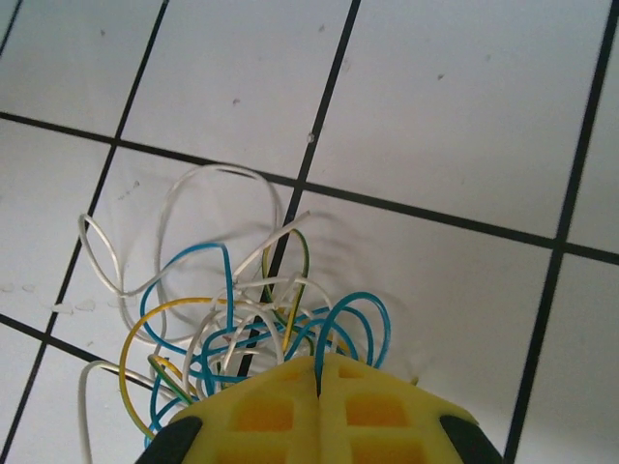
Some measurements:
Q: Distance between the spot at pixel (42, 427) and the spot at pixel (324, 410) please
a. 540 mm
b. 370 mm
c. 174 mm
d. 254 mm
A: c.
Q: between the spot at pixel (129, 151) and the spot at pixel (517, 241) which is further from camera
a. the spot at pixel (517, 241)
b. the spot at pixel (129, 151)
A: b.
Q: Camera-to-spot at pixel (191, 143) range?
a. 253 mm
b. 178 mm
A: b.
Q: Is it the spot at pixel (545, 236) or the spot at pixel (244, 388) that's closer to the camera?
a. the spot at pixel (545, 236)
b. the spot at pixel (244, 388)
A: b.
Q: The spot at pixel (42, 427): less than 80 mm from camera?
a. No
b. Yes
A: a.
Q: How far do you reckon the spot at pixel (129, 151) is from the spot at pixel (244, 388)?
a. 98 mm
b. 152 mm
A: b.
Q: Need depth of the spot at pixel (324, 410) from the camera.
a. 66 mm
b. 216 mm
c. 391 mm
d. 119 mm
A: a.
